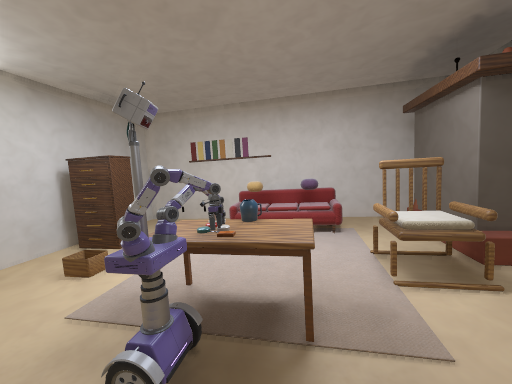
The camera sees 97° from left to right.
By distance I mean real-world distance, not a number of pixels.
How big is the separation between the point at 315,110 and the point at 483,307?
482.8 cm

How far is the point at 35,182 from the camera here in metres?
4.041

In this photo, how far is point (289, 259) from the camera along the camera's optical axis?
10.630 feet

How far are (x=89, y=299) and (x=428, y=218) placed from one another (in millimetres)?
3870

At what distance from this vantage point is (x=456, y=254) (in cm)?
311.6

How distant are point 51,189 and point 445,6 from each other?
22.049ft

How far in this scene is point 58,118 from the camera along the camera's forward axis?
14.624 feet

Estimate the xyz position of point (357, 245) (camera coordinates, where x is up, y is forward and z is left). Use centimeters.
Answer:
(-85.7, 364.0, -162.6)

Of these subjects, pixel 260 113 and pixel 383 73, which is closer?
pixel 383 73

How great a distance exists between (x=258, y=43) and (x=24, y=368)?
13.717ft

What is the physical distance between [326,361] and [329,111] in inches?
209.81

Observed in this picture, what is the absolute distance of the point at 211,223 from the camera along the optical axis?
1.296m

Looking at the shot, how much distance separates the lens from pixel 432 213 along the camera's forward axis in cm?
276.6

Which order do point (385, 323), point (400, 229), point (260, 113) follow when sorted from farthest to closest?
point (260, 113) → point (400, 229) → point (385, 323)

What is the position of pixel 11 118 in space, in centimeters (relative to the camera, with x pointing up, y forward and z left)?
(121.2, 374.4, 403.0)

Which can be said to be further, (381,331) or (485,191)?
(485,191)

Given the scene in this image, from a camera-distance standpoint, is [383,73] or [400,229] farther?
[383,73]

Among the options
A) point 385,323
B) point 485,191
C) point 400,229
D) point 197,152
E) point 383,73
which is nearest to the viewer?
point 385,323

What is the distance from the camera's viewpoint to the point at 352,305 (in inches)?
82.37

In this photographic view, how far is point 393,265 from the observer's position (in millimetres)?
2489

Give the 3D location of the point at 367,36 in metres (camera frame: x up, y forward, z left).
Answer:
(2.262, 3.305, -1.622)

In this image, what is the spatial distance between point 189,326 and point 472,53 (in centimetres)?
601.7

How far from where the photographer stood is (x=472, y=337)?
1659mm
